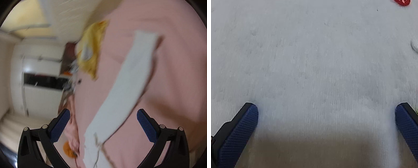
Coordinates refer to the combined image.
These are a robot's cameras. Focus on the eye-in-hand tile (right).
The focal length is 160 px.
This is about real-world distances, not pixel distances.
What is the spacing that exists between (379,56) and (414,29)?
0.147ft

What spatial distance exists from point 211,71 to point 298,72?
65 mm

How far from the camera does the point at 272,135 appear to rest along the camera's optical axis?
3.65 inches

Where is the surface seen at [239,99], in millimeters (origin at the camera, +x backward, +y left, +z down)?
(-98, 48, 12)

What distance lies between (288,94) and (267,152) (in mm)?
38

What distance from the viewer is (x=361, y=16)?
0.379 ft

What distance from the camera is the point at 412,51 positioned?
0.341 ft

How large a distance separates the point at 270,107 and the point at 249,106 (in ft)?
0.044

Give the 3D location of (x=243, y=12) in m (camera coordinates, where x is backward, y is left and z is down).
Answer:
(-0.117, 0.060, -0.057)

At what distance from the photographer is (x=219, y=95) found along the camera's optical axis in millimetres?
98

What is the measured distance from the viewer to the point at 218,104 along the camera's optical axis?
9.6cm

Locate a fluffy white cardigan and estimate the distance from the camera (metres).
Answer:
[300, 36], 0.111 metres

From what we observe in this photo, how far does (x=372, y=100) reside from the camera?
0.320 ft

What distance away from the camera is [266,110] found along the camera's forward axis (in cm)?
9.7

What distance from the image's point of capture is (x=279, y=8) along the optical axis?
119mm

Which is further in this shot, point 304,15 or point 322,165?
point 304,15
